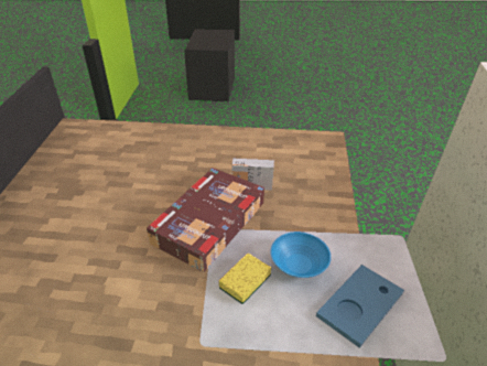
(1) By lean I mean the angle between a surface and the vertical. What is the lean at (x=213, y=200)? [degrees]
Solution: around 90 deg
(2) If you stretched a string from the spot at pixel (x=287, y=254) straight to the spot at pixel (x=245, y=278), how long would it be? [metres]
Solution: around 0.114 m
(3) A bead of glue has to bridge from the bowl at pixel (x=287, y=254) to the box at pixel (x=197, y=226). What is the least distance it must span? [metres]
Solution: around 0.089 m
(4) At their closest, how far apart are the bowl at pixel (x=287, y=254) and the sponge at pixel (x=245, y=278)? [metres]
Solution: around 0.010 m
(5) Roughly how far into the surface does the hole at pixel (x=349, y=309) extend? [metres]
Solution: around 0.008 m
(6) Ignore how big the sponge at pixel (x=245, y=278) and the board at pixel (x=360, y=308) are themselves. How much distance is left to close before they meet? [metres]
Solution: around 0.112 m
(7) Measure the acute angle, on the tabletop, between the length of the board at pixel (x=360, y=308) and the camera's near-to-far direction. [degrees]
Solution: around 41 deg
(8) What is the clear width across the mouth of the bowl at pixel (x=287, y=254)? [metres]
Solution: around 0.108 m
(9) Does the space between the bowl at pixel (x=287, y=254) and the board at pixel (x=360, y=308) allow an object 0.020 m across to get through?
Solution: yes
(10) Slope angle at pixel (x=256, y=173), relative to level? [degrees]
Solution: around 90 deg
